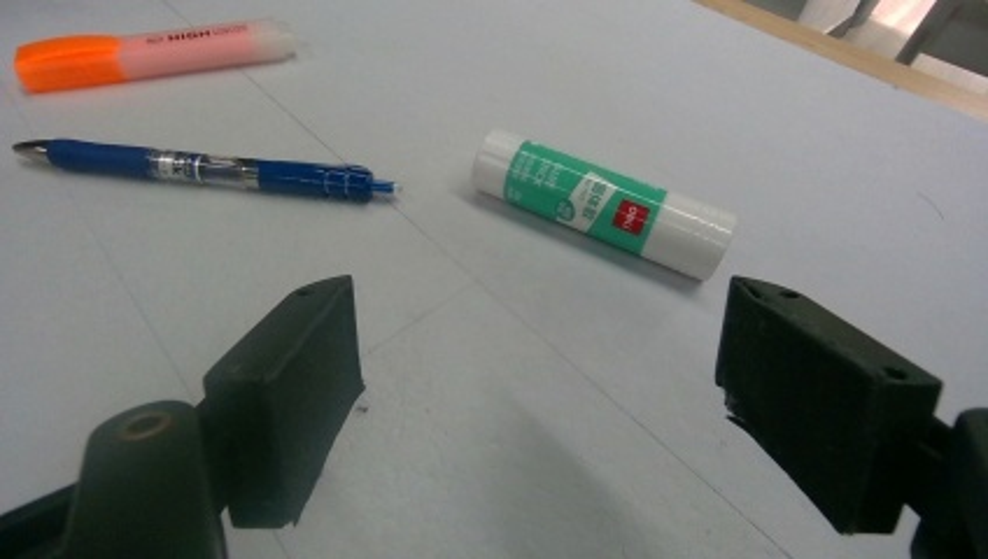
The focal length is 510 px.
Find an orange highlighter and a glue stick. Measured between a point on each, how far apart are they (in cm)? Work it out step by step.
Orange highlighter: at (80, 61), depth: about 23.0 cm
Glue stick: at (646, 220), depth: about 17.7 cm
Difference across the image: about 25.5 cm
Depth difference = 23.0 - 17.7 = 5.3 cm
Straight-line distance = sqrt(difference across the image^2 + depth difference^2) = sqrt(25.5^2 + 5.3^2) = 26.0 cm
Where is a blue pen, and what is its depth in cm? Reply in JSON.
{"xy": [283, 178], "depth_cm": 19.6}
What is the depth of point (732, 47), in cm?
32.4
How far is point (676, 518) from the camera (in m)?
0.134
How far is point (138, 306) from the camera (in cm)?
16.3
